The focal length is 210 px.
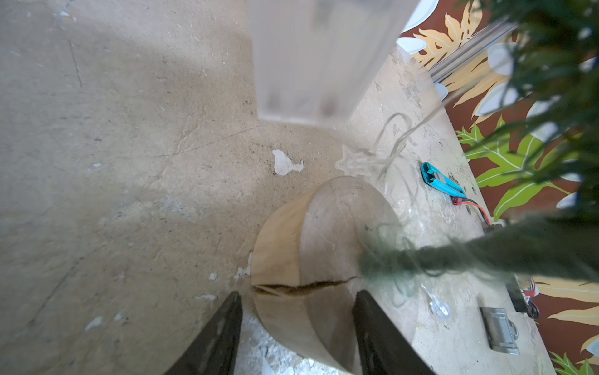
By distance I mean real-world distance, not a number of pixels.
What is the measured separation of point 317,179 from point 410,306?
0.106 m

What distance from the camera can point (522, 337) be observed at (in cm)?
34.7

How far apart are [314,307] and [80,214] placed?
0.350ft

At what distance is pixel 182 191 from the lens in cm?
11.7

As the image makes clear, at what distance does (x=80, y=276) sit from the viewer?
0.085 metres

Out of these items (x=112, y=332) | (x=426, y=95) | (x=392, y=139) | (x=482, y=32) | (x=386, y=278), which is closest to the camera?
(x=112, y=332)

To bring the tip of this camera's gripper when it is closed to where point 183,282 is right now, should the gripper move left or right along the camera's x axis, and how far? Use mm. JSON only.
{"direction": "left", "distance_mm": 57}

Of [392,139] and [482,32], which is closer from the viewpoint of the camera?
[392,139]

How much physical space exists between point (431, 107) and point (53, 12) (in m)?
0.574

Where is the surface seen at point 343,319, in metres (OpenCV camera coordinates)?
(0.020, 0.054, 0.091)

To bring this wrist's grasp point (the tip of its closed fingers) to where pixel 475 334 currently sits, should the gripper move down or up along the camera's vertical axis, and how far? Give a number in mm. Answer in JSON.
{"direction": "down", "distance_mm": 122}

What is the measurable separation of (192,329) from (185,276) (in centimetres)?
2.3

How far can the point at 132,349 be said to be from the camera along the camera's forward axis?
87 mm

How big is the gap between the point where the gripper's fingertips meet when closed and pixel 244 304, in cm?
3.9

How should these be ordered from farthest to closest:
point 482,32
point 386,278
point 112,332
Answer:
point 482,32 → point 386,278 → point 112,332

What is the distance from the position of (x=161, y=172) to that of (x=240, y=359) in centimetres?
10.1

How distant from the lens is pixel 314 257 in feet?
0.305

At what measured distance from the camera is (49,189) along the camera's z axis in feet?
0.287

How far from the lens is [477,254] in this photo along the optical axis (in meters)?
0.076

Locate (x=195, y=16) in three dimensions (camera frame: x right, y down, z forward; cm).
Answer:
(-8.0, -12.3, 16.3)

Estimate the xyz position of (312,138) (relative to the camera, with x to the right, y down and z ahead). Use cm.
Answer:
(1.3, -4.1, 19.6)

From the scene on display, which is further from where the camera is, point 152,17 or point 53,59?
point 152,17

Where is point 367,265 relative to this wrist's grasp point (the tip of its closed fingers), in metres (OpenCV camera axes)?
(0.035, -0.013, 0.011)

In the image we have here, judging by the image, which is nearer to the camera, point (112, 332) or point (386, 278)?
point (112, 332)

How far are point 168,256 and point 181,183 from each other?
0.120 ft

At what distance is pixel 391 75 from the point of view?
38.9 cm

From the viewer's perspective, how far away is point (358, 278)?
0.101m
